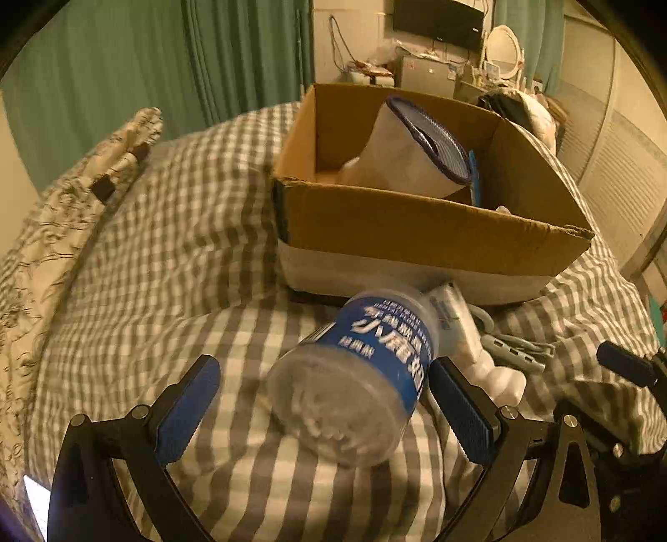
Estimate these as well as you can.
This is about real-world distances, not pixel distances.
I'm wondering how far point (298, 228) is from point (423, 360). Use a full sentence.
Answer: Taking depth into account, point (423, 360) and point (298, 228) are 82 millimetres apart.
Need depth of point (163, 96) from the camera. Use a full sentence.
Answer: The image puts point (163, 96) at a depth of 974 millimetres.
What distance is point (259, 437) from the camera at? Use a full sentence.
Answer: The estimated depth of point (259, 437) from the camera is 103 millimetres.
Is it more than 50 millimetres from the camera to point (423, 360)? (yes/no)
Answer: yes
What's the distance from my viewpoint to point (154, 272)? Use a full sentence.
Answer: Along the camera's viewing axis, point (154, 272) is 231 millimetres out.
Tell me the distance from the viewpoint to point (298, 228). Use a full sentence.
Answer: From where the picture was taken, point (298, 228) is about 120 millimetres away.
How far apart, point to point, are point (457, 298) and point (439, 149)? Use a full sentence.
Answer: Point (457, 298) and point (439, 149) are 84 millimetres apart.
